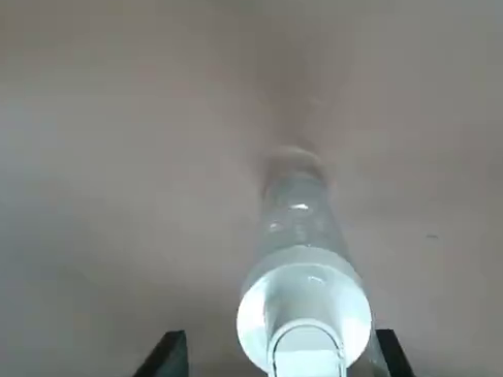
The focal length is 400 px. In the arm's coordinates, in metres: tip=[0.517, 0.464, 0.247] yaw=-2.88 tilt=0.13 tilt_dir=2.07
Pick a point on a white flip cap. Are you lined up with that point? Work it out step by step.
White flip cap: pixel (308, 372)
Spot straight below the gripper: (284, 339)
Offset right in the image ≈ 0.009 m
Offset up in the image ≈ -0.005 m
Image right, in the arm's axes = (cos(yaw), sin(yaw)) = (cos(-2.88), sin(-2.88)) = (-0.966, -0.259)
Image up, in the arm's axes = (-sin(yaw), cos(yaw)) = (0.259, -0.966)
Move = offset right × image right + offset up × image up = 0.009 × (-0.966, -0.259) + (-0.005) × (0.259, -0.966) = (-0.010, 0.002) m
Target = tip + move = (0.517, 0.464) + (-0.010, 0.002) = (0.507, 0.466) m
Length of the move = √((-0.010)² + 0.002²) = 0.010 m
Lined up (within 0.02 m)? 0.010 < 0.02, so yes
